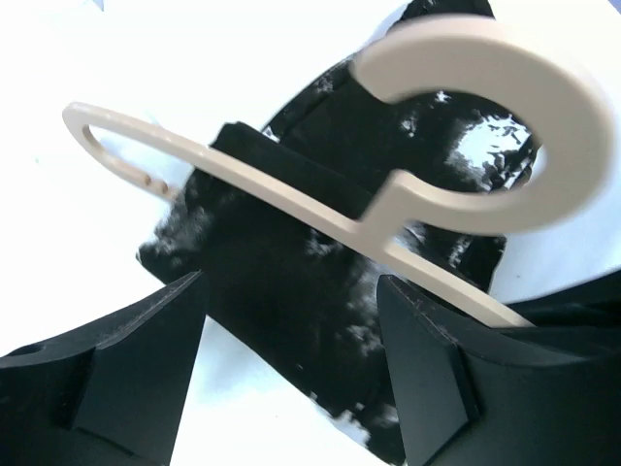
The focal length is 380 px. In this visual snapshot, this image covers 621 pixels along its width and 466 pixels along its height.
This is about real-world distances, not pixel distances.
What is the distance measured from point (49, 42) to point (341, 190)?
0.876 ft

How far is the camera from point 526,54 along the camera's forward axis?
95 millimetres

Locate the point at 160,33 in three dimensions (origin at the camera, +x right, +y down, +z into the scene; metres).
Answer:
(-0.126, -0.177, 0.323)

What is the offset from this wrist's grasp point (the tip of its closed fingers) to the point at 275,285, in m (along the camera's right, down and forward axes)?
(-0.016, 0.015, 0.113)

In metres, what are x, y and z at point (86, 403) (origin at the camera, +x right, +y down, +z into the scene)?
(-0.041, 0.030, 0.069)

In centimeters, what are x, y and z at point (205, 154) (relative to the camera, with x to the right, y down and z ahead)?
(-4.9, -4.1, 18.3)

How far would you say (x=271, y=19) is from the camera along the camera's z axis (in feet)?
1.150

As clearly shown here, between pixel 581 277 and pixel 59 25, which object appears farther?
pixel 581 277

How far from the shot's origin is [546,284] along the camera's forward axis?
36.7 centimetres

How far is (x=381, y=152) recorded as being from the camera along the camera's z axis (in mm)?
323

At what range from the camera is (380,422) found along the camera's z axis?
0.258 metres

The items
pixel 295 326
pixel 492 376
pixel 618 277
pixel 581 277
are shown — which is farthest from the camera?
pixel 581 277

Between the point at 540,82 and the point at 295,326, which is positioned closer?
the point at 540,82

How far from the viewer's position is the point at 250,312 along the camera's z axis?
0.263 meters

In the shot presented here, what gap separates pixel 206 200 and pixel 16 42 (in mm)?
216

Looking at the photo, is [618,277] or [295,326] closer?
[618,277]

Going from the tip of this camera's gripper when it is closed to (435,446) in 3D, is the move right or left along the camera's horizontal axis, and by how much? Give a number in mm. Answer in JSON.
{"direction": "right", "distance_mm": 35}

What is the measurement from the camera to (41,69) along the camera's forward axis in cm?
29.5

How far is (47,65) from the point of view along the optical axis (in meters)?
0.296

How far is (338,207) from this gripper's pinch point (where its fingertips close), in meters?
0.102

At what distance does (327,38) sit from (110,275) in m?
0.286

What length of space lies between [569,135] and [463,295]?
0.100m

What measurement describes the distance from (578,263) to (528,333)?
262mm

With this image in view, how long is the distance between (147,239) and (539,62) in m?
0.235

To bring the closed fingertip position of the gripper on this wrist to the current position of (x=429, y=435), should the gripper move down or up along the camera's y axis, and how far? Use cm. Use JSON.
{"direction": "down", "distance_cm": 3.0}

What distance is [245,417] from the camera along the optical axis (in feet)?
0.922

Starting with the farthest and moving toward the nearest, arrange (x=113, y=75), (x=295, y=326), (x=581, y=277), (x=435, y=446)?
(x=581, y=277) → (x=113, y=75) → (x=295, y=326) → (x=435, y=446)
